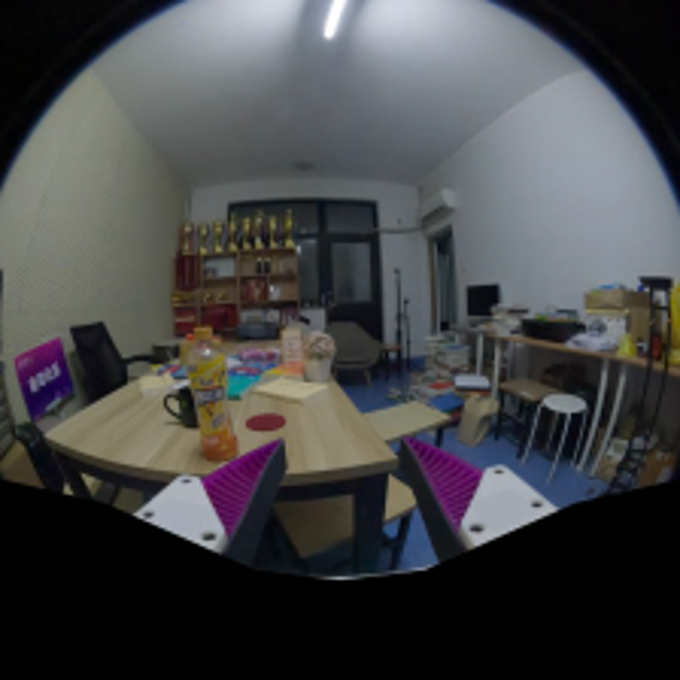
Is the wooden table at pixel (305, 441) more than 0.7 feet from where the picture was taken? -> yes
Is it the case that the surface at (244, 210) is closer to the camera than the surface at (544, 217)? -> no
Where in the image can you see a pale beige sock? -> no pale beige sock visible
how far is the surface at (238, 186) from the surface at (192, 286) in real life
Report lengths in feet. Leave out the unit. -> 5.8
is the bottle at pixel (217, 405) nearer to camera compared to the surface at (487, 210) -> yes
